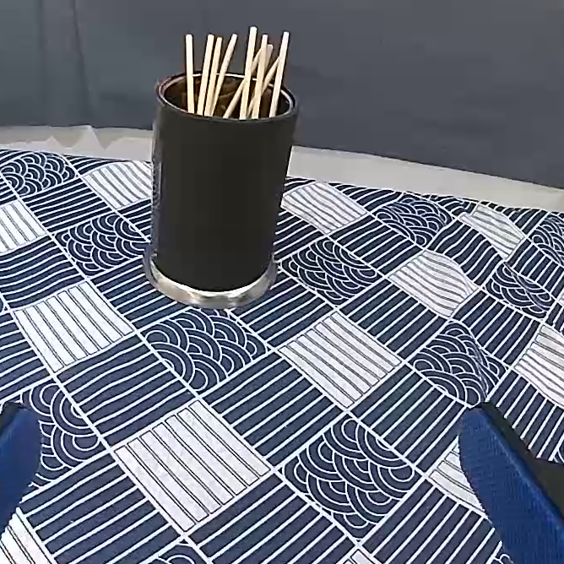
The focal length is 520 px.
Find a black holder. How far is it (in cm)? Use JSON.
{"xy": [218, 170], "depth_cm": 35.4}
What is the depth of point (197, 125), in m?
0.335
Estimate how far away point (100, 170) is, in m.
0.566
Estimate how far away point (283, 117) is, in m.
0.346
